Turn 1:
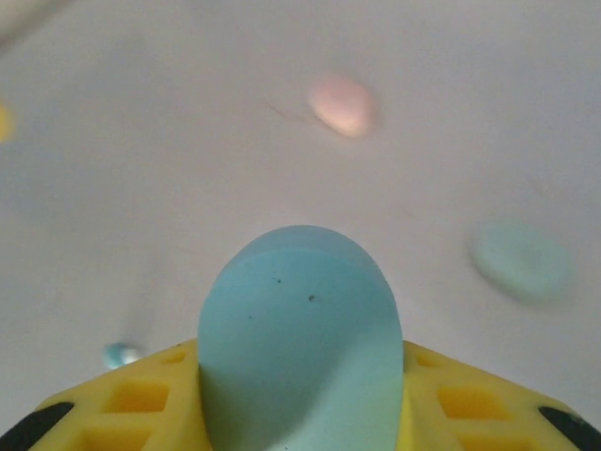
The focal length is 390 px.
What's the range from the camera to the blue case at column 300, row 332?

0.071 m

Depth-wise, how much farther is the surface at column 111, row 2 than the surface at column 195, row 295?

0.228 m

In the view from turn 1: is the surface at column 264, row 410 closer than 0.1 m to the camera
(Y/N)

Y

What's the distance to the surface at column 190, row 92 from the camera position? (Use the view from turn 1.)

0.421 m

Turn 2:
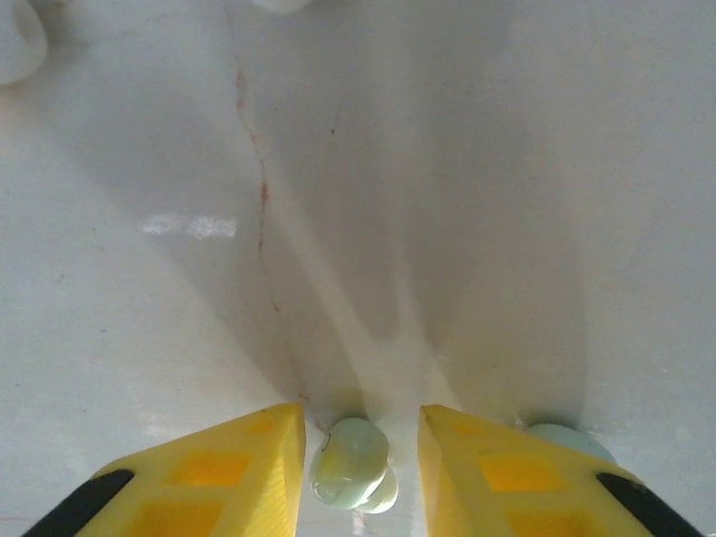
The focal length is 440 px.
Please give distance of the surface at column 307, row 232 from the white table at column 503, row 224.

0.032 m

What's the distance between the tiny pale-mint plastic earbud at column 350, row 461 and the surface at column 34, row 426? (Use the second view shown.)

0.083 m

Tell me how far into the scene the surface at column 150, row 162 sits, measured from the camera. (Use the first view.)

0.388 m

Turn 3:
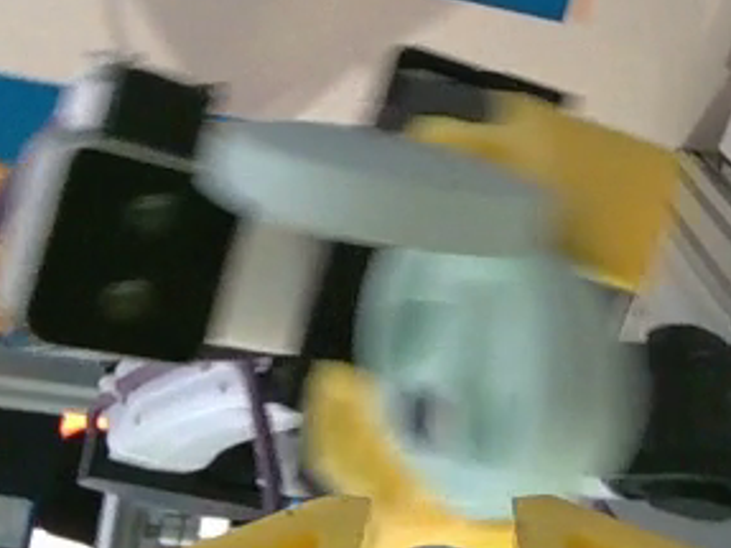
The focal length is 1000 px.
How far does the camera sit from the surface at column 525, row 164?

0.157 m

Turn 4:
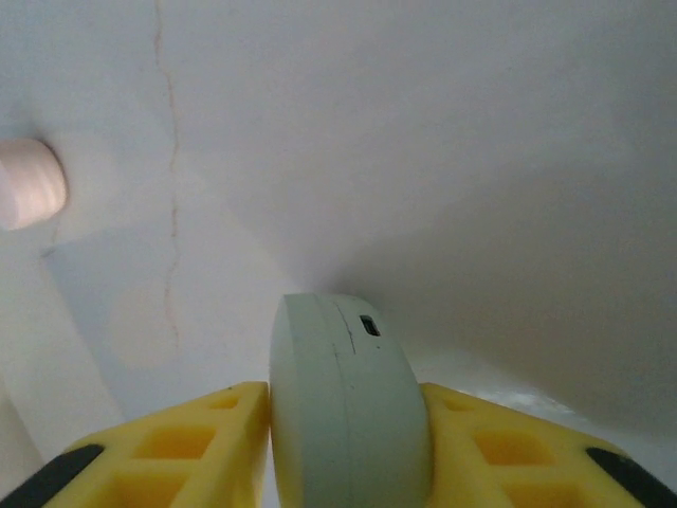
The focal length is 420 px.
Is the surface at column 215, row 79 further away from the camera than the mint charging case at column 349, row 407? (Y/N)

Y

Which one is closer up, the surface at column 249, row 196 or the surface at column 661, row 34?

the surface at column 661, row 34

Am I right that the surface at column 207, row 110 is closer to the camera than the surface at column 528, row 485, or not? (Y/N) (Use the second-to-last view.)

N

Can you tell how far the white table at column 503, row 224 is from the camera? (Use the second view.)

0.069 m

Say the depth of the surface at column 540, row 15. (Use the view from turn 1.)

0.366 m

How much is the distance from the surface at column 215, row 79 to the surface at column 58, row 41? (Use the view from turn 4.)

0.095 m

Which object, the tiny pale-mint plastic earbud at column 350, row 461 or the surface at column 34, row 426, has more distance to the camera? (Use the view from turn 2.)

the surface at column 34, row 426

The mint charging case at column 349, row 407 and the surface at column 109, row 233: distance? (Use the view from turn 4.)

0.172 m

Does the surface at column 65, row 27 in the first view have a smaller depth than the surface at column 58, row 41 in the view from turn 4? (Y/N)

N

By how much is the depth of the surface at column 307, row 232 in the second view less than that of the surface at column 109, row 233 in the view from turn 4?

0.124 m

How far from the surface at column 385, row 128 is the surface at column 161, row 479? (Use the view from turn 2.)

0.059 m

